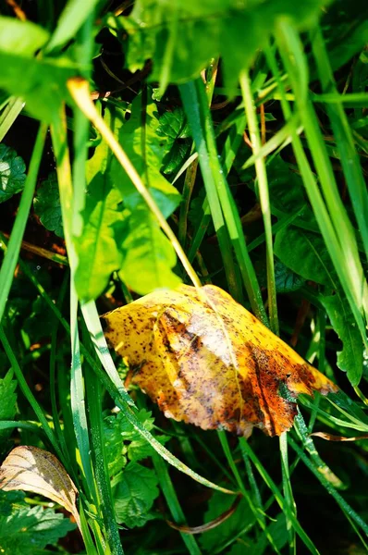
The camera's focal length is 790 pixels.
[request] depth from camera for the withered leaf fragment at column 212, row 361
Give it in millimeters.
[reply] 234 mm from the camera.
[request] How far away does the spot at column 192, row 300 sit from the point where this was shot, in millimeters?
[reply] Approximately 240 mm.
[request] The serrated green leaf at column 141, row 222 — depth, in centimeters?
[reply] Somewhere near 20.5 cm.
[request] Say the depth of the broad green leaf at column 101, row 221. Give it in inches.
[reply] Roughly 8.5 in.
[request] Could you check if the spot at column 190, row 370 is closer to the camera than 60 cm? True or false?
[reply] True
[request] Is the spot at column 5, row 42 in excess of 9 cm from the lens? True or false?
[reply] True
